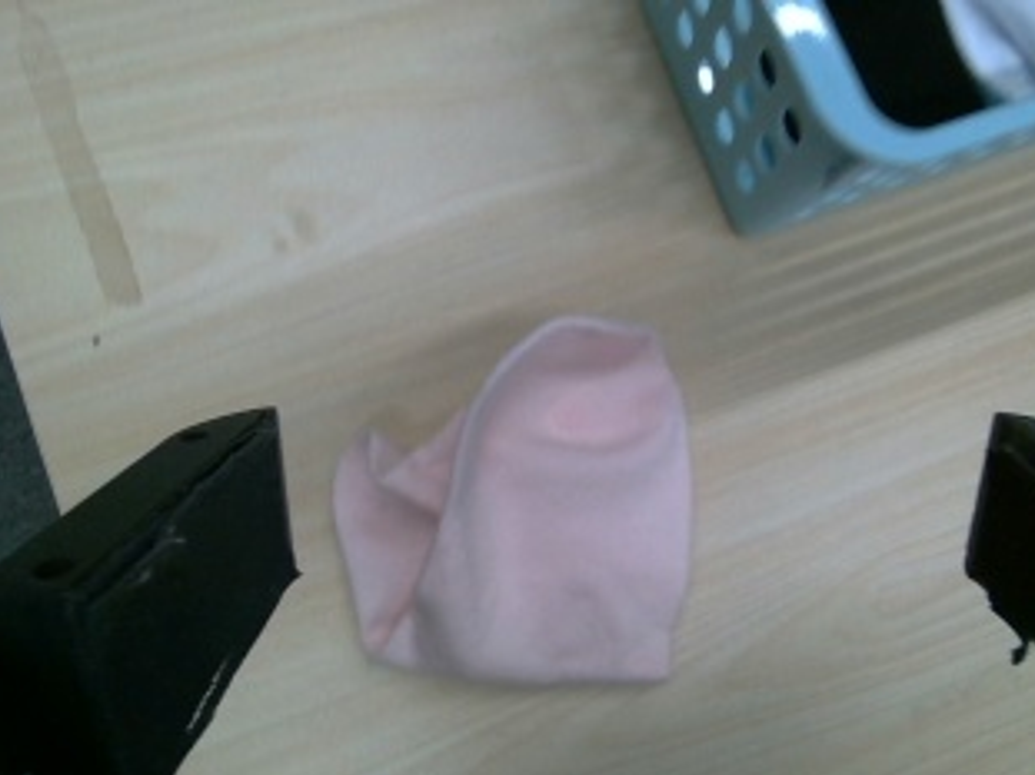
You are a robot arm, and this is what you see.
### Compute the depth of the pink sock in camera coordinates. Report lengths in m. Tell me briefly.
0.188 meters.

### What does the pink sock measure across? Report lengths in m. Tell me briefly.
0.099 meters wide.

